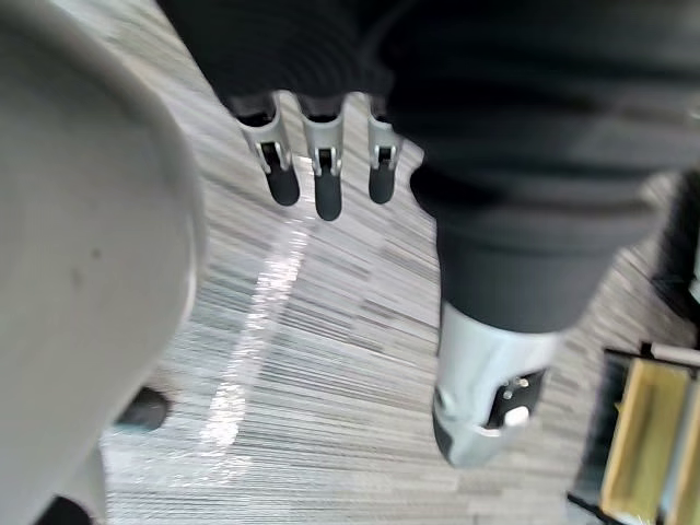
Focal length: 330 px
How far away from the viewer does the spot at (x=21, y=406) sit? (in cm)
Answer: About 13.3 cm
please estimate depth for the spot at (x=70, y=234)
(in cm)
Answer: About 14.9 cm
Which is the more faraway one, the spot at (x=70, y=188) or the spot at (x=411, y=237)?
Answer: The spot at (x=411, y=237)
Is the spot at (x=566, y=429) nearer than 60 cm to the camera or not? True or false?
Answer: False
